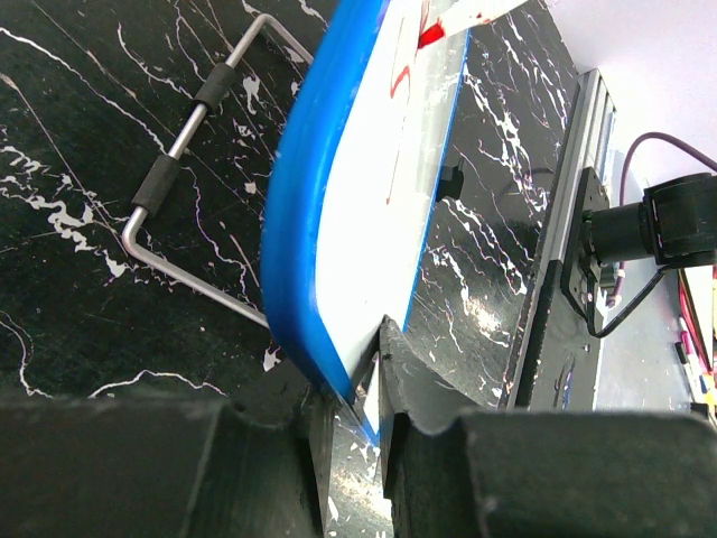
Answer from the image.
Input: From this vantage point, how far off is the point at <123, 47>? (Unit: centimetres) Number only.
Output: 19
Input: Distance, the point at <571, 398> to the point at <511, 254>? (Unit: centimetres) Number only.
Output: 16
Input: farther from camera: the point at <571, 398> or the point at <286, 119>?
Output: point at <571, 398>
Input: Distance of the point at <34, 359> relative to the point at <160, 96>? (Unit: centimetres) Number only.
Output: 12
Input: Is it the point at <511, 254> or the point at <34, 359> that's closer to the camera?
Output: point at <34, 359>
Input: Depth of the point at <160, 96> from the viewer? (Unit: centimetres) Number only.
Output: 20
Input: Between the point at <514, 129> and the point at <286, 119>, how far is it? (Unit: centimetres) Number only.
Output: 28
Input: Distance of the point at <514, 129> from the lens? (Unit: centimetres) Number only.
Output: 44
